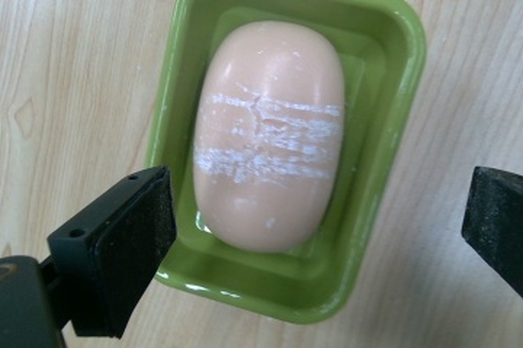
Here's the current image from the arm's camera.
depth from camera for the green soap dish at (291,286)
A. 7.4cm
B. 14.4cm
B
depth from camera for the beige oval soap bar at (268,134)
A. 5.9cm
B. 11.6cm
B
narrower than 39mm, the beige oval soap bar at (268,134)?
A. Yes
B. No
B
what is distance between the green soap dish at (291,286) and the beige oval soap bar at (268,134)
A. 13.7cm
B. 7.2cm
B
